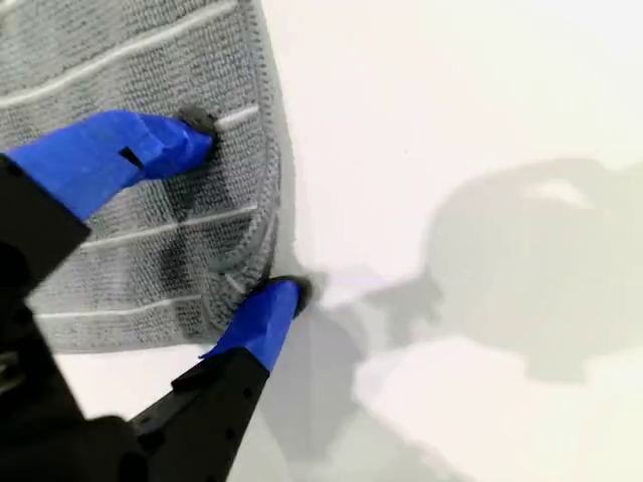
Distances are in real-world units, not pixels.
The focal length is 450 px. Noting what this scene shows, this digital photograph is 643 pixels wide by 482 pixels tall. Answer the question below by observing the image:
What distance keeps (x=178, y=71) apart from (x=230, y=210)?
43 millimetres

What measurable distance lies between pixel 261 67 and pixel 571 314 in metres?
0.109

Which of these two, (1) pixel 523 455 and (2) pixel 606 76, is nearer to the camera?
(2) pixel 606 76

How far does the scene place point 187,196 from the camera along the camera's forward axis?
0.481 feet

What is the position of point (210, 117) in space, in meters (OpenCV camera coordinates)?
(-0.034, -0.037, 0.136)

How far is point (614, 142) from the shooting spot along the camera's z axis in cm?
10.8

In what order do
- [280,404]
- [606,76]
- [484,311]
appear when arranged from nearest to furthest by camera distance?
[606,76] < [484,311] < [280,404]

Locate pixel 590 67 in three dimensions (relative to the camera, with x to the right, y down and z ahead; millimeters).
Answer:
(61, -40, 105)

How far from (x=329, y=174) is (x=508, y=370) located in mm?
78

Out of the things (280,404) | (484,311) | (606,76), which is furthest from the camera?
(280,404)

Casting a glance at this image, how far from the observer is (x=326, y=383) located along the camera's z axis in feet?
0.508

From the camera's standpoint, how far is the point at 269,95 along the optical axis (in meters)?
0.130

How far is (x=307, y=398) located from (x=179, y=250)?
67 mm

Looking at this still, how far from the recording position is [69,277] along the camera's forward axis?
0.555 feet

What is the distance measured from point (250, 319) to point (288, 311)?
12mm

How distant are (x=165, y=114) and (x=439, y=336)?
0.353 ft

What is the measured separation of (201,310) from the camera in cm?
15.5

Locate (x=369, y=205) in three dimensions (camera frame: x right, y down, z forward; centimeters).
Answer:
(1.3, -1.0, 13.2)

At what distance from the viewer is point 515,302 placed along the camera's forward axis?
12.7 centimetres

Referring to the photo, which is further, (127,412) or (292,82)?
(127,412)

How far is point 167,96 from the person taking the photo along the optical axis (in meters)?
0.138

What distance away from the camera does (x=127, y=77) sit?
0.140 metres
